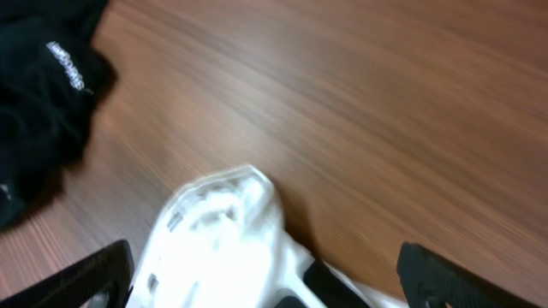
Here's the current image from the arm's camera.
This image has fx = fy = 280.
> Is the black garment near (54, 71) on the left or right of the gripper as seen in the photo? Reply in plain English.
Confirmed: left.
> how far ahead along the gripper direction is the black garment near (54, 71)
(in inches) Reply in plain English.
Still 8.7in.
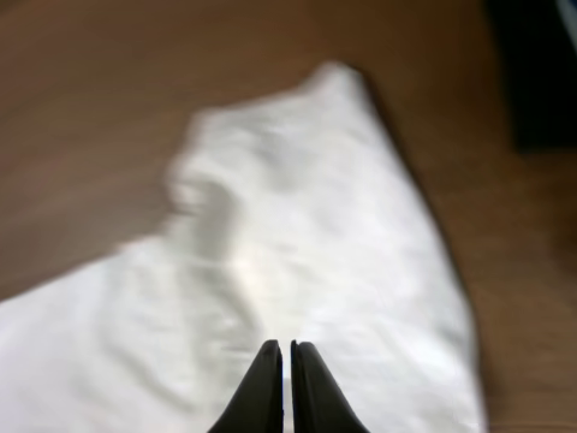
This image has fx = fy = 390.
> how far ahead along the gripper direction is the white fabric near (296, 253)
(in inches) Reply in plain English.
Still 4.1in.
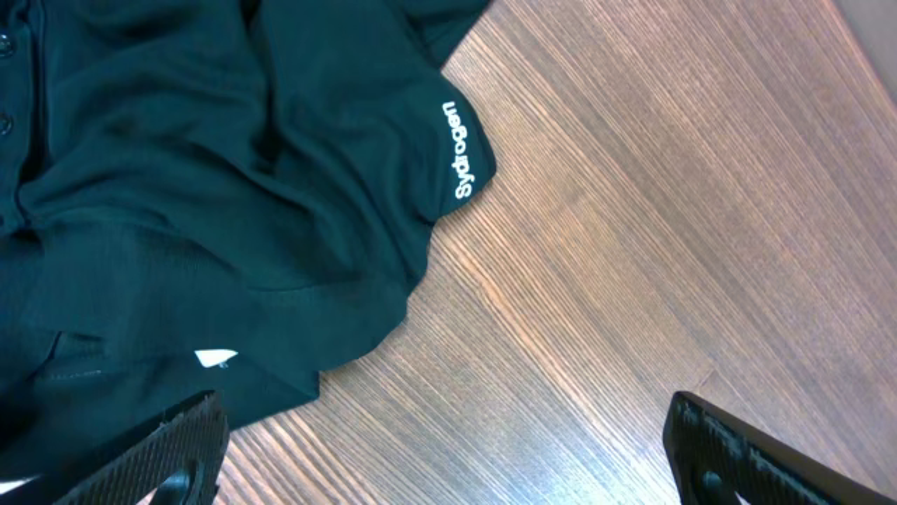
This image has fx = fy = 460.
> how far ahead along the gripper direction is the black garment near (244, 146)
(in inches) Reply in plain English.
Still 5.1in.
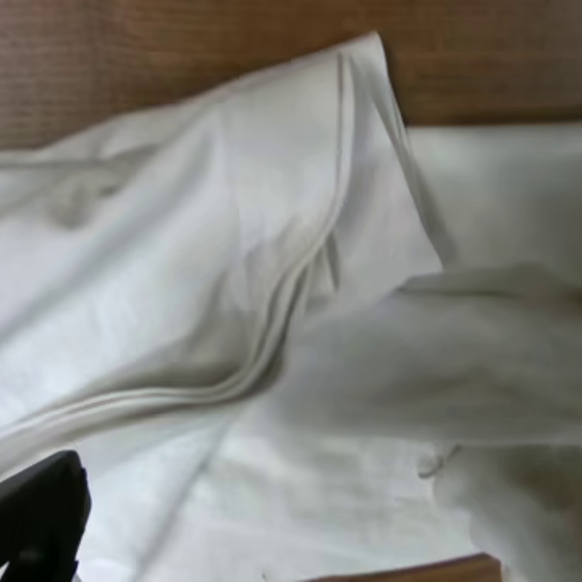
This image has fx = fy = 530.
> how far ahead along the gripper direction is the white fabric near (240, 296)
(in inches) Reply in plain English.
Still 2.8in.
